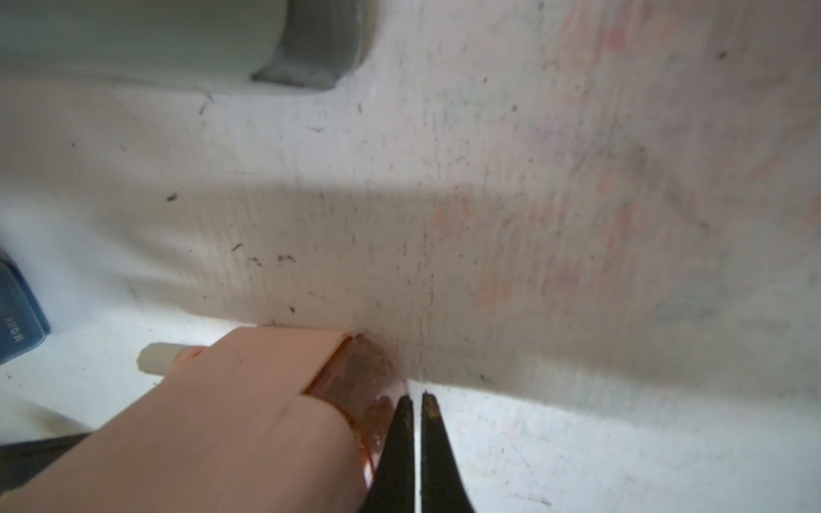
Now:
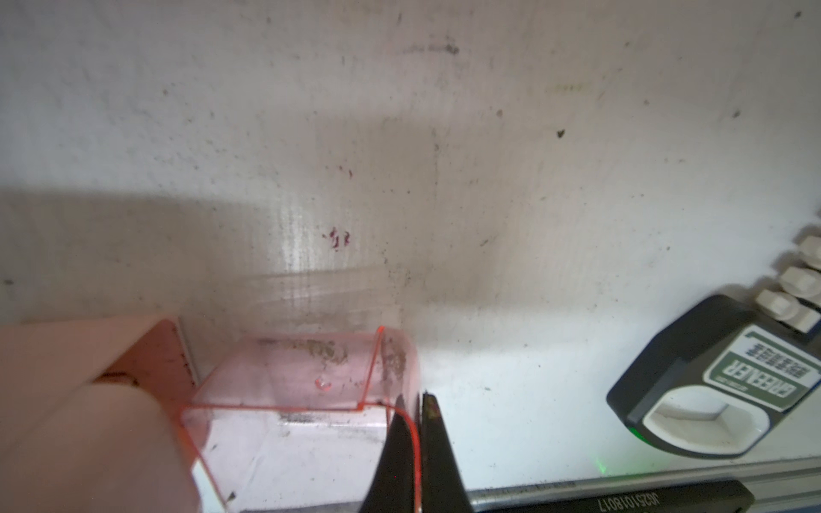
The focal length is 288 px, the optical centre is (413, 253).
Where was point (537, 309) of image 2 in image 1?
out of view
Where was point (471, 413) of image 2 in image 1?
out of view
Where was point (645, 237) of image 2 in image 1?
out of view
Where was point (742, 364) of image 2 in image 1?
out of view
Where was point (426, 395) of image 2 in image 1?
on the gripper
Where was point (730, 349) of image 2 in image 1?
out of view
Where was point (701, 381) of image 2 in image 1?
out of view
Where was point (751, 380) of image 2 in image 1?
out of view
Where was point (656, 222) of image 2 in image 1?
out of view
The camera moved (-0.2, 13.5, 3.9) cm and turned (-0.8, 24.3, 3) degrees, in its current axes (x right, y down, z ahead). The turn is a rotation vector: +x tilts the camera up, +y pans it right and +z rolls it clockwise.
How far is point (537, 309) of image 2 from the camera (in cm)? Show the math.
Same point in image 1: out of view, so can't triangulate
Estimated depth ≈ 12.4 cm
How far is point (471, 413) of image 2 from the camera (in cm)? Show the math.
Same point in image 1: out of view, so can't triangulate
Estimated depth ≈ 14.0 cm
